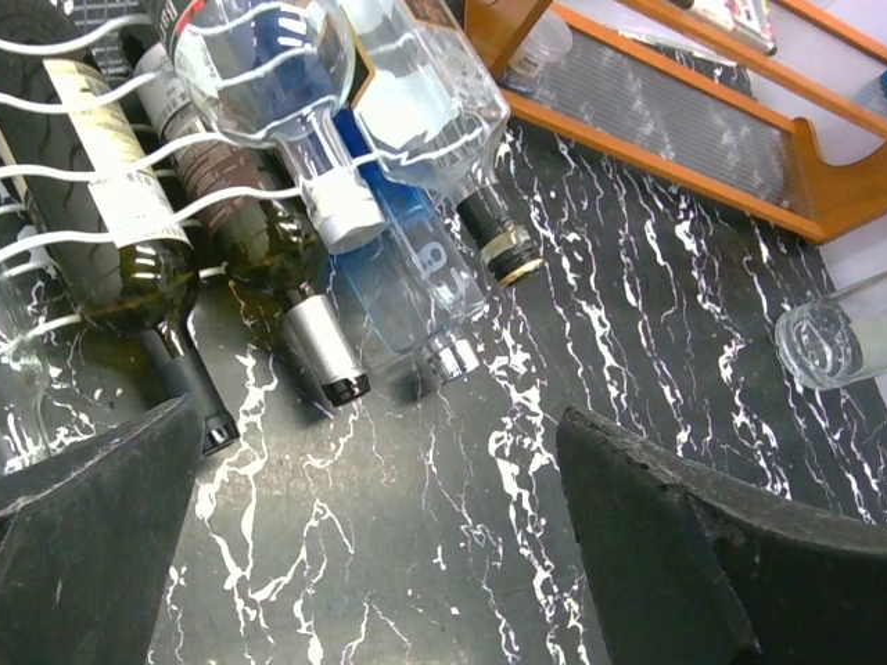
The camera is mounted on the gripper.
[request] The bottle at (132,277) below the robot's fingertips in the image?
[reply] No.
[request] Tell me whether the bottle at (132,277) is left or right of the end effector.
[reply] Confirmed: left.
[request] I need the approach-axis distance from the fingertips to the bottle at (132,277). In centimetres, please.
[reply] 15.2 centimetres or so.
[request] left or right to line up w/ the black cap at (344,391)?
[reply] Pretty sure it's left.
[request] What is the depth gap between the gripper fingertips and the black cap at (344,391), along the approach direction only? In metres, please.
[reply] Something like 0.129 metres.
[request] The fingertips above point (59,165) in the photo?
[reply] No.
